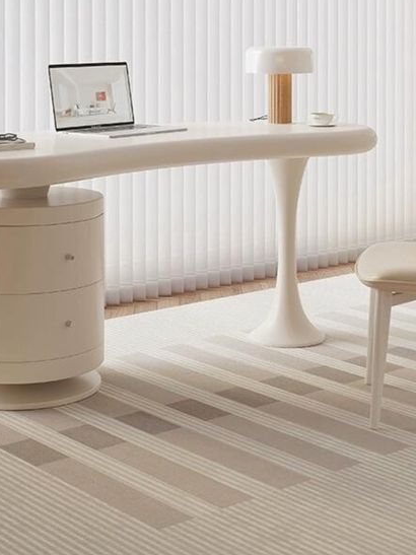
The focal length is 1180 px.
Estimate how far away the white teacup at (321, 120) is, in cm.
364.6
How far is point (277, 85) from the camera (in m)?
3.695
